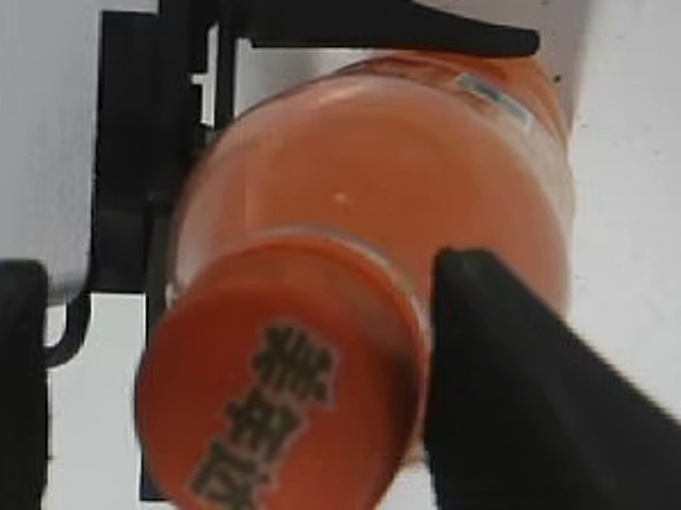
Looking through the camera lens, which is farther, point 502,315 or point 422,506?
point 422,506

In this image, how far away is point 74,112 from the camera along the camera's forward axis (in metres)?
0.174

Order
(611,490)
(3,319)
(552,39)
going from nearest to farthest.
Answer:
(611,490) → (3,319) → (552,39)

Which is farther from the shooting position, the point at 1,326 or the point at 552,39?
the point at 552,39

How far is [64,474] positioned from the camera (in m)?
0.395

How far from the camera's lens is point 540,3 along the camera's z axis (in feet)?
1.062

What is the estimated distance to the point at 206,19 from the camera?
244 millimetres

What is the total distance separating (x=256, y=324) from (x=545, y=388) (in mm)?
31

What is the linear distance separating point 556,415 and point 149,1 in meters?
0.285

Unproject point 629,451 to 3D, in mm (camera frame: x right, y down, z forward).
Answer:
(20, 14, 85)

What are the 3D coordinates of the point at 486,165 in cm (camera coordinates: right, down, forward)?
(2.0, -1.2, 15.6)

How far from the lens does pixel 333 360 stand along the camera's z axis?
111mm

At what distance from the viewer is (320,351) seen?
0.364ft

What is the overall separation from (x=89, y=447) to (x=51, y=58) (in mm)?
242

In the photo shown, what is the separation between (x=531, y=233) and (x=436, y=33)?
106 millimetres

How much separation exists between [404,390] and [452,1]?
23.4 cm

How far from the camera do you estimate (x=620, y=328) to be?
34.2cm

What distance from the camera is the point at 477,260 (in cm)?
11.7

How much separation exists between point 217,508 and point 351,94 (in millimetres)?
67

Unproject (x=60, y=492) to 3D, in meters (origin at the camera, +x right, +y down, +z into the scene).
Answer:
(-0.098, 0.082, 0.397)

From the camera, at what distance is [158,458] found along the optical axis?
0.382 feet

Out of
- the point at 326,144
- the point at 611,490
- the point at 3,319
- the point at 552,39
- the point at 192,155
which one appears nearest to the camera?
the point at 611,490

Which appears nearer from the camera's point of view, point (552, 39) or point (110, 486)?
point (552, 39)
